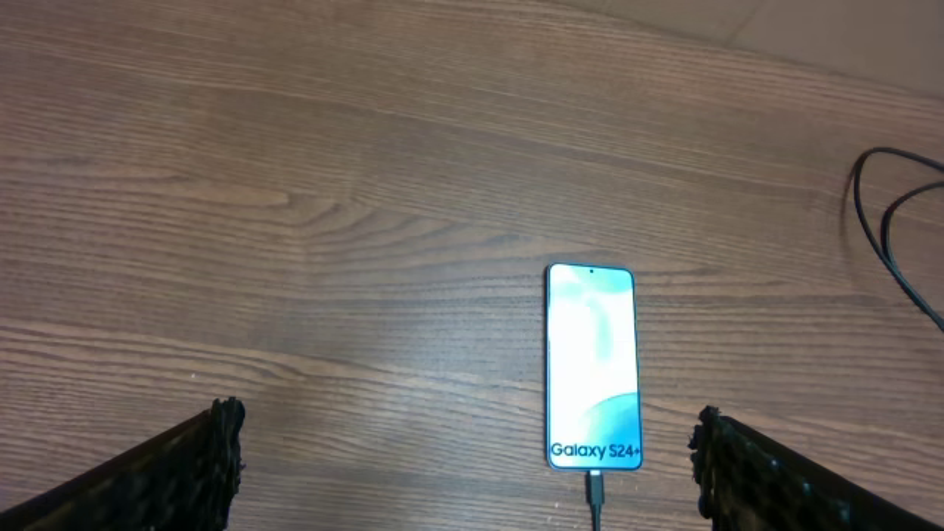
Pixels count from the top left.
- Next: overall length of the phone. Use m. Format: JSON
- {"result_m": 0.155}
- How much jaw opening does the phone require? Use m. Format: JSON
- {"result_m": 0.073}
